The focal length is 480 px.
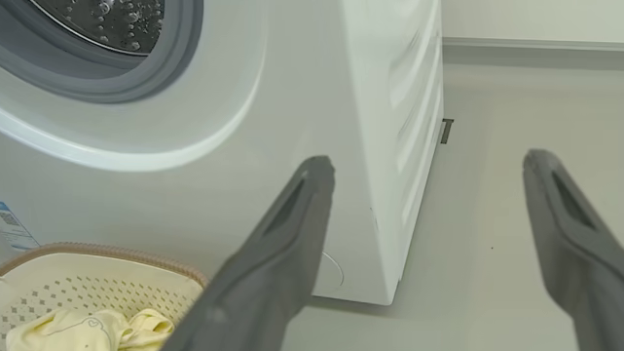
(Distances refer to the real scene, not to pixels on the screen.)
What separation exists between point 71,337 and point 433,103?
0.54m

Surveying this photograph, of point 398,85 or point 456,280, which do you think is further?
point 456,280

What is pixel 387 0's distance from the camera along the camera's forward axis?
0.44 m

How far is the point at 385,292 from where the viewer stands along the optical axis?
58.7 cm

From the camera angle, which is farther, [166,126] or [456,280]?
[456,280]

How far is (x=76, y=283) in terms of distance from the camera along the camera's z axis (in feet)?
2.17

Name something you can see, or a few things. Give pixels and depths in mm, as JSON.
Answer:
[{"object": "white washing machine", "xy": [352, 0], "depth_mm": 362}]

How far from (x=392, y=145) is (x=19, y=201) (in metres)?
0.49

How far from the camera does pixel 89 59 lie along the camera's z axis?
0.56 metres

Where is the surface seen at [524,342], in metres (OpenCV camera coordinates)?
(0.244, 0.197, 0.559)

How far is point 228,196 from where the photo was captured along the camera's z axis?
0.56m

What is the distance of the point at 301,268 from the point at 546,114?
35.15 inches

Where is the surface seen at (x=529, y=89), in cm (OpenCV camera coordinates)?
(44.0, -17.2, 93.1)

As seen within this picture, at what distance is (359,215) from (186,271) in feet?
0.64

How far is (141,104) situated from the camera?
538 millimetres

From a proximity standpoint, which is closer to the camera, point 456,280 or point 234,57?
point 234,57

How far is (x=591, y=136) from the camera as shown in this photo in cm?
79.3

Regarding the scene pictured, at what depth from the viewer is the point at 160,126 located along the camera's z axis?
1.791 feet
